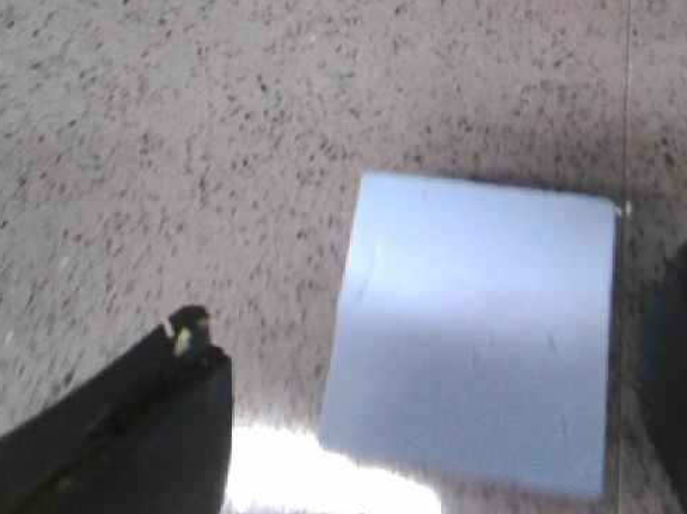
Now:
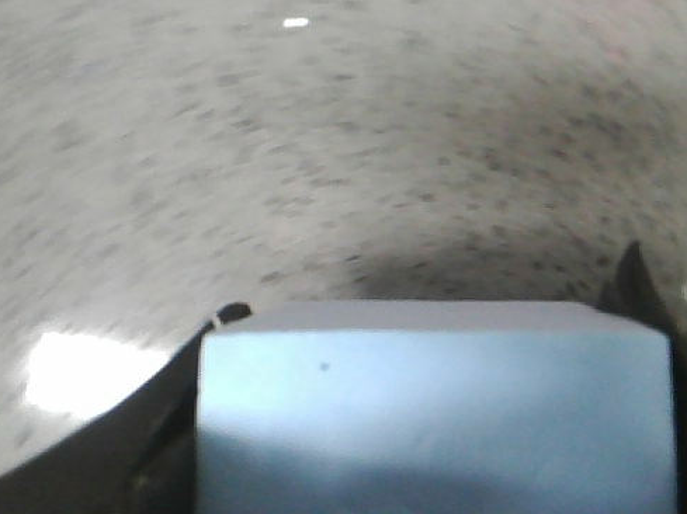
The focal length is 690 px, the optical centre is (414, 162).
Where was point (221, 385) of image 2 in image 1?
moved
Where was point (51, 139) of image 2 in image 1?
[144, 139]
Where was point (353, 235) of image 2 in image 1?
hidden
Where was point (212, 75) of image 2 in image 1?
[256, 81]
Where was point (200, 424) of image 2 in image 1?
moved
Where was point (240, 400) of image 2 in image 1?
moved
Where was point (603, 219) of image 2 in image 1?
[558, 158]
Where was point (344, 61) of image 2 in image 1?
[352, 60]
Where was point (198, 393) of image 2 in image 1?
moved
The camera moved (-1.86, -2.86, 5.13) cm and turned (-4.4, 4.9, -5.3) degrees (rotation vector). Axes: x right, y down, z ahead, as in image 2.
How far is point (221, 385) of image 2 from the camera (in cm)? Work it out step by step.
In image 1: it moved, so can't triangulate
Depth ≈ 8.3 cm
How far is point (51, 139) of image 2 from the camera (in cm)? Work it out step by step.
In image 1: (144, 139)
Lens distortion: small
Corrected for the turn = (144, 139) rotated by (4.4, -4.9, 5.3) degrees = (77, 55)
Disparity in y = 55 - 139 = -84 px
Pixels from centre = 55 - 162 = -107 px
Depth = (focal length × move down - pixels from centre × move ahead) / disparity = (690 × (-2.86) - (-107) × 5.13) / (-84) = (-1973.4 - (-548.91)) / (-84) = -1424.49 / (-84) = 17.0 cm
